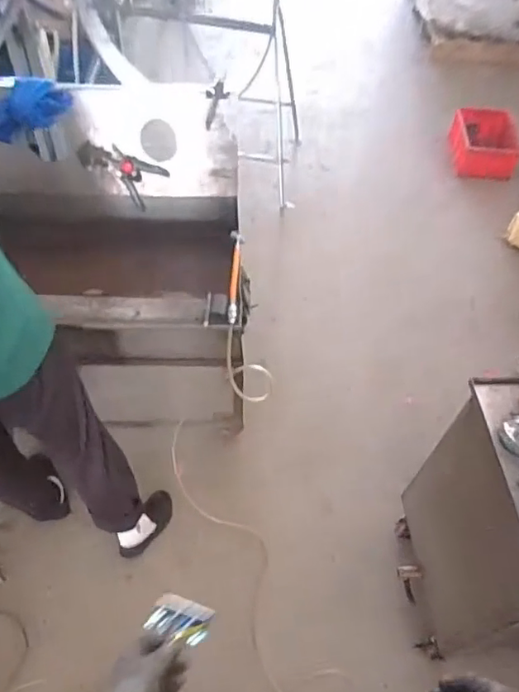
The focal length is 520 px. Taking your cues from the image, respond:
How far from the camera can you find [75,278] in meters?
1.70

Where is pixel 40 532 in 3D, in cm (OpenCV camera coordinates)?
(-67.7, 57.5, 152.8)

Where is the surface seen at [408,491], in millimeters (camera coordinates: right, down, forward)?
(462, 452, 1557)

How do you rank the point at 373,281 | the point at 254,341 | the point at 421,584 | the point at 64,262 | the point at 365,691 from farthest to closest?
the point at 373,281 → the point at 254,341 → the point at 64,262 → the point at 421,584 → the point at 365,691

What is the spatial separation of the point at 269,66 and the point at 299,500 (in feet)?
6.23

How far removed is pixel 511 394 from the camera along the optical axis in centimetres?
116.6

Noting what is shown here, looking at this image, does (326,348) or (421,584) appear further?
(326,348)

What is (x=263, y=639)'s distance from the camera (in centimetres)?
139.0

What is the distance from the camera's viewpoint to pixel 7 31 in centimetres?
204.8

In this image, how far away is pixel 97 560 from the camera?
1512 mm

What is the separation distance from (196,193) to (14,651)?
1.39 metres

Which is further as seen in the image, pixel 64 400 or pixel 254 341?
pixel 254 341

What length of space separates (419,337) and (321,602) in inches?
50.25

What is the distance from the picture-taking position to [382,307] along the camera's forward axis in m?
2.51

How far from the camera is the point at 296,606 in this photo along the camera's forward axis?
4.821ft

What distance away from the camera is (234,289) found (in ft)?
4.30

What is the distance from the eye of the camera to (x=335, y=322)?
235.6cm

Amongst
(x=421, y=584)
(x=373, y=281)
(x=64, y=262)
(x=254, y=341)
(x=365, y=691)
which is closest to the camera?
(x=365, y=691)

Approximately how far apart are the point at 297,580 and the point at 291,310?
1192 mm

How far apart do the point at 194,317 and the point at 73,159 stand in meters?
0.57

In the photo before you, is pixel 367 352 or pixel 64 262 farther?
pixel 367 352

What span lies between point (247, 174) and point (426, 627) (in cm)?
213.9

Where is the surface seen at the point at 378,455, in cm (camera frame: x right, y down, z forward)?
(43.9, 40.7, 188.1)
